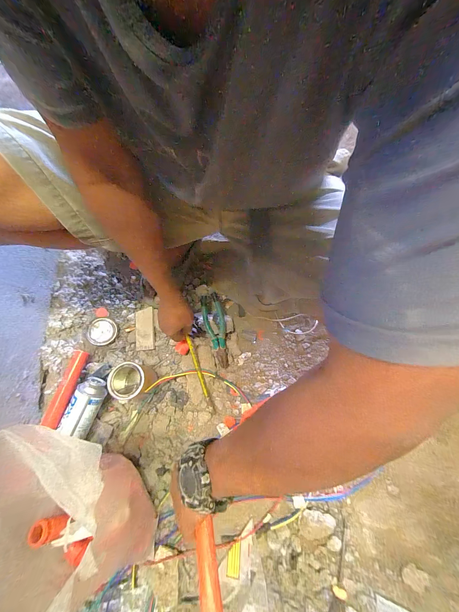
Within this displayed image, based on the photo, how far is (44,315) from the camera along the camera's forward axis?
0.59 metres

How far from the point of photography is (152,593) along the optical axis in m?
0.51

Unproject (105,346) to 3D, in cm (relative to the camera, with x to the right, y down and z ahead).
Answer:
(-34.4, 11.2, 65.7)

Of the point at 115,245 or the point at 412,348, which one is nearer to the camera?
the point at 412,348

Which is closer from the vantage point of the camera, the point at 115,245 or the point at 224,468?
the point at 224,468

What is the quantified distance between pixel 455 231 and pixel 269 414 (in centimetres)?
18.4

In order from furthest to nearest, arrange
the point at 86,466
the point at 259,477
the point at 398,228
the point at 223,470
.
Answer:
the point at 86,466 → the point at 223,470 → the point at 259,477 → the point at 398,228

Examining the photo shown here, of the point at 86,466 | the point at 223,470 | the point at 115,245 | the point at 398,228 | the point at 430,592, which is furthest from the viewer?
the point at 430,592

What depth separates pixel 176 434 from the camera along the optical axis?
60.4 cm

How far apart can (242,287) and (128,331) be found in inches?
13.77

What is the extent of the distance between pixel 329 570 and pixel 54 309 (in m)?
0.88

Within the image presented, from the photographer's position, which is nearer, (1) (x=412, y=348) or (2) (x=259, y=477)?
(1) (x=412, y=348)

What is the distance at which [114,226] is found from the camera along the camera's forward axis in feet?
1.27

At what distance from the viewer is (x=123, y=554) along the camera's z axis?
40.9cm

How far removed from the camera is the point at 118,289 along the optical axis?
2.314 ft

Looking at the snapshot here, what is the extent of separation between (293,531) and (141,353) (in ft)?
1.80

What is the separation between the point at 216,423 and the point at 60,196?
0.57 meters

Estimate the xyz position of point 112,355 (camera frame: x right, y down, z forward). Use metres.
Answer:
(-0.322, 0.138, 0.654)

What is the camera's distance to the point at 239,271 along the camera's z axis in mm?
697

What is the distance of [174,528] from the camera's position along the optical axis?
0.55 meters

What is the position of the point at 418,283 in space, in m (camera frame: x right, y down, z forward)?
(0.081, -0.010, 0.102)

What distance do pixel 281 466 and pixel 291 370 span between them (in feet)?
1.57

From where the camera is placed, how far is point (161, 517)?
1.818 feet
